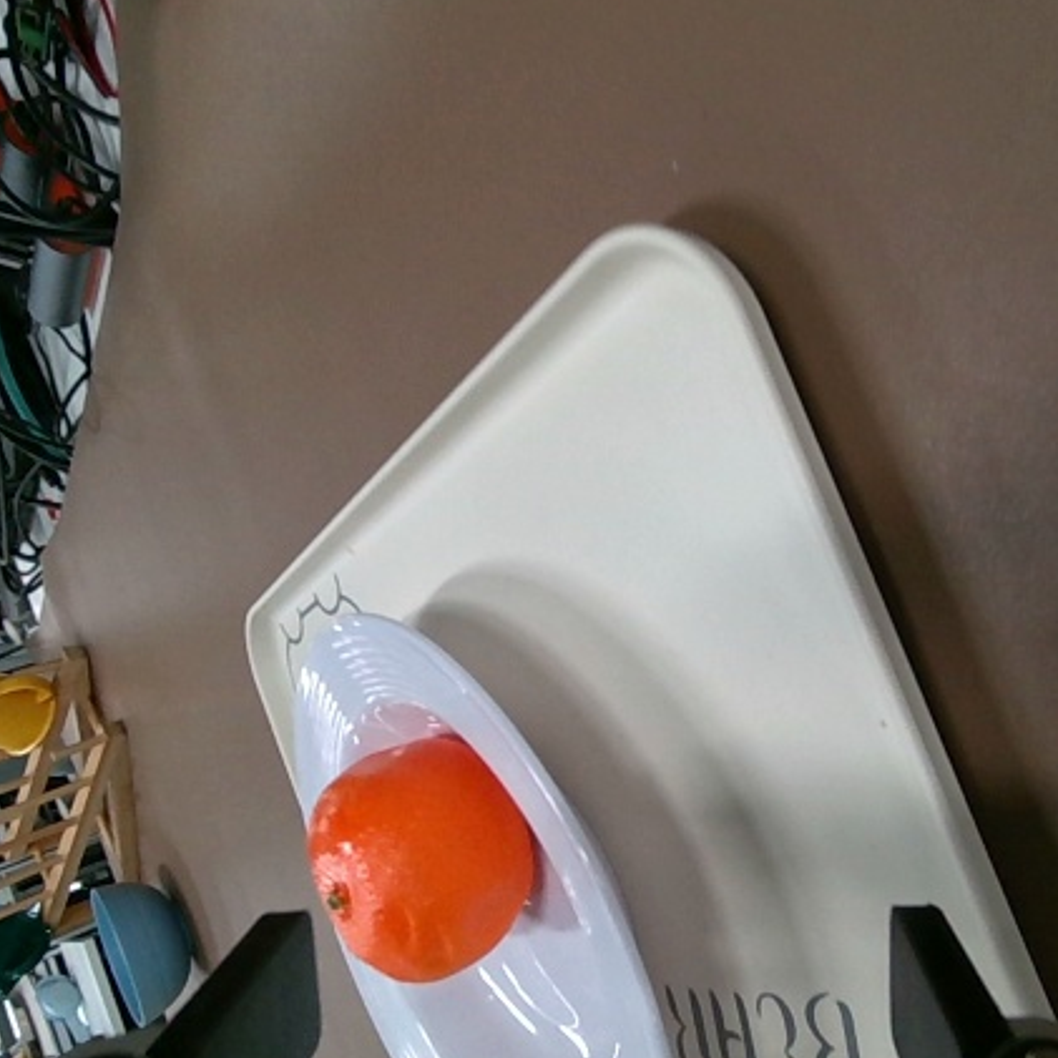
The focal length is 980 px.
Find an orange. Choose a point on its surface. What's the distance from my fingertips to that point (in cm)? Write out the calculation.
Where the fingertips would meet: pixel (605, 921), depth ≈ 16.4 cm
Orange: pixel (420, 850), depth ≈ 28.6 cm
Ahead = object depth − fingertip depth = 28.6 − 16.4 = 12.2 cm
Right of the fingertips ≈ -6.2 cm
Down from the fingertips ≈ 2.4 cm
Distance = √(ahead² + right² + down²) = √(12.2² + (-6.2)² + 2.4²) = 13.9 cm
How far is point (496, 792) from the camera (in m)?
0.30
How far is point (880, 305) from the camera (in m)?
0.18
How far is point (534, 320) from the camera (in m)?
0.23
